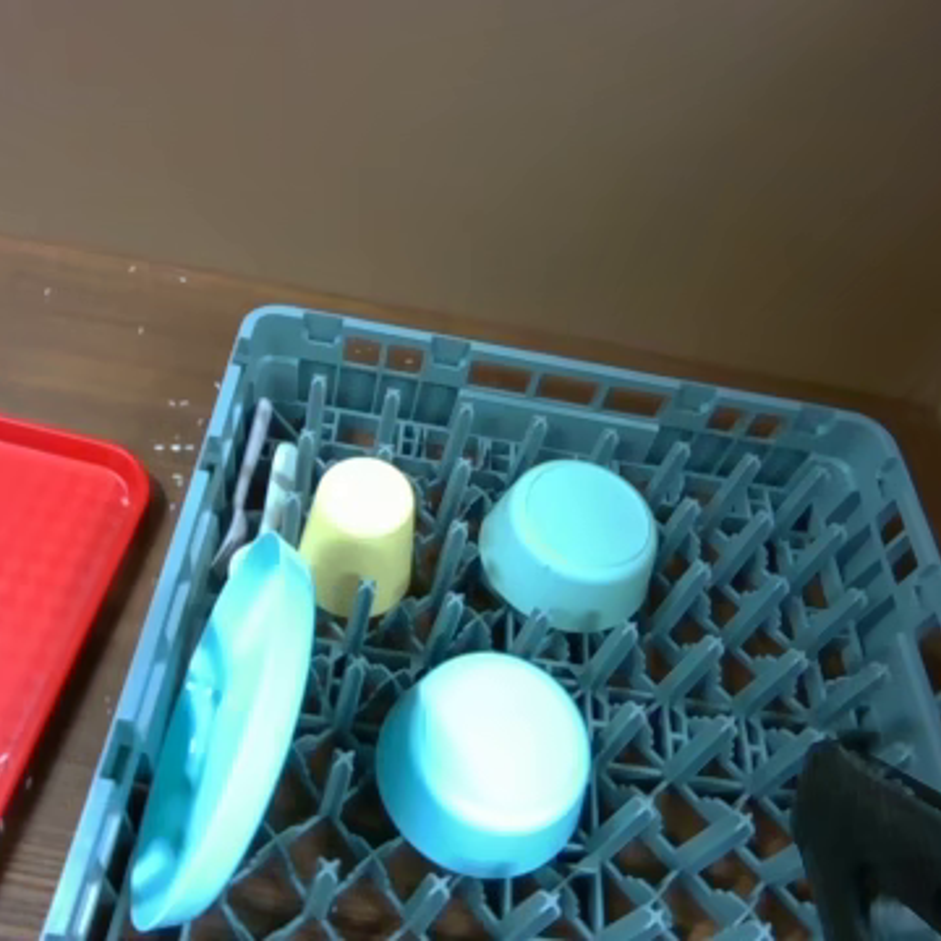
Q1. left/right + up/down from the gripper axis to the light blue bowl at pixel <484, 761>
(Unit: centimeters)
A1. You'd move 4.5 cm right and 23.9 cm down.

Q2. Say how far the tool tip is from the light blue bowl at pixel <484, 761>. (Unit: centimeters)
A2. The gap is 35.1 cm.

